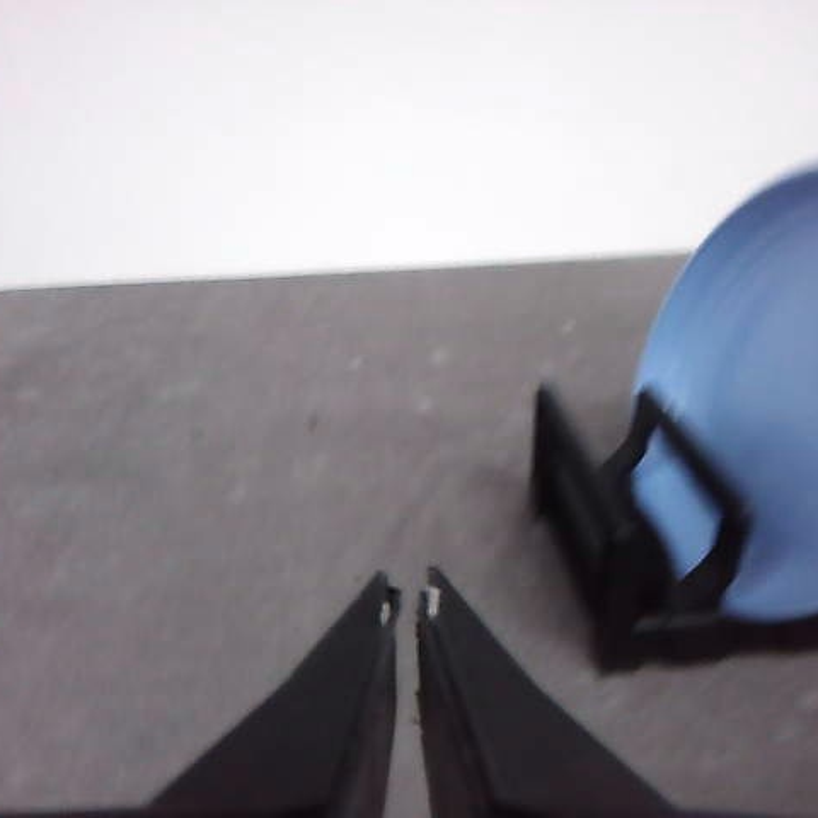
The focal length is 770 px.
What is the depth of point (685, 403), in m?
0.409
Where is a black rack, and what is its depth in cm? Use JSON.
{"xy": [651, 614], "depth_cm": 32.8}
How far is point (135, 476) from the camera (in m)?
0.466
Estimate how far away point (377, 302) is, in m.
0.680
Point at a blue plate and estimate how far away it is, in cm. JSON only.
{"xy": [788, 350], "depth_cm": 36.3}
